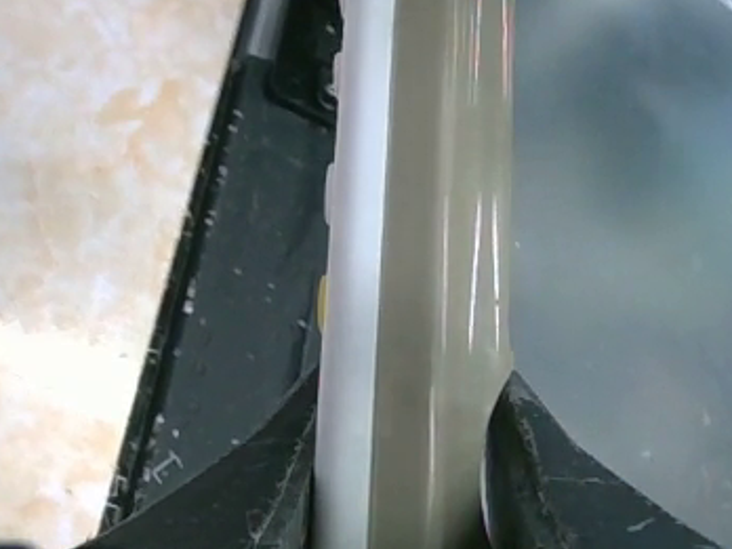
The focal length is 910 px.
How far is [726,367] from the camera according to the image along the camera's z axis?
25.56 inches

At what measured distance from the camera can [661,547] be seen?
7.7 centimetres

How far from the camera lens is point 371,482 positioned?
95 millimetres

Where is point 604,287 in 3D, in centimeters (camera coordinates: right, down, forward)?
(15.9, 0.8, 59.6)

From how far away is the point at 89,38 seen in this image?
0.436 meters

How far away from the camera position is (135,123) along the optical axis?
1.433 feet

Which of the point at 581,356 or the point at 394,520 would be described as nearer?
the point at 394,520

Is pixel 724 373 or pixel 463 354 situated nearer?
pixel 463 354

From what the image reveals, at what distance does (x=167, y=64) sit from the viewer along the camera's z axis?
0.457 m

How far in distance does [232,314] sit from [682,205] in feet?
1.320

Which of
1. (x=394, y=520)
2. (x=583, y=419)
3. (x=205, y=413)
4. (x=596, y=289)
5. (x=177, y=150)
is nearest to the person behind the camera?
(x=394, y=520)

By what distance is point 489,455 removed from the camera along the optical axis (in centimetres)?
11.2

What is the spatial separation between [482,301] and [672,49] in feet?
2.340

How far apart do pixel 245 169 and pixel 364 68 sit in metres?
0.360

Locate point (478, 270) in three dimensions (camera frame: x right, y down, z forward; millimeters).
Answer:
(14, 0, 110)

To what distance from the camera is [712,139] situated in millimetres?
741

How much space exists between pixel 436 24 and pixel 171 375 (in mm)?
320
